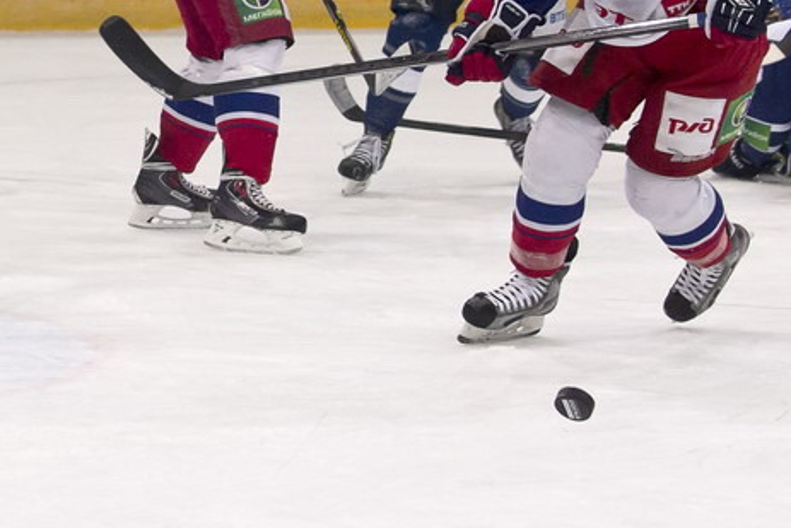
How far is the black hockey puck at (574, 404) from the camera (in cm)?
524.6
